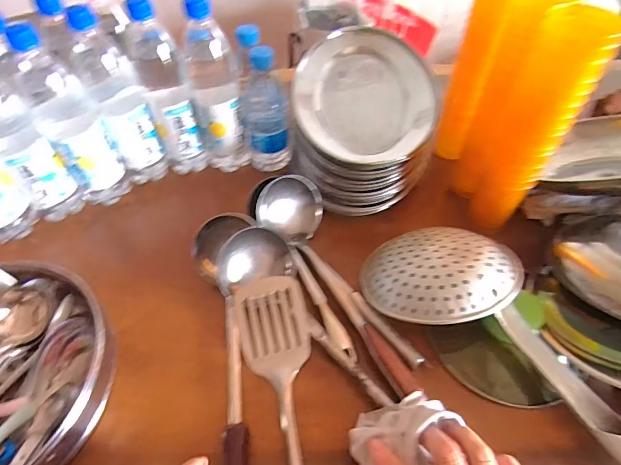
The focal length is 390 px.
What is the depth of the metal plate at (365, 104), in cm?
58.9
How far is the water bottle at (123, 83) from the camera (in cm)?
52.7
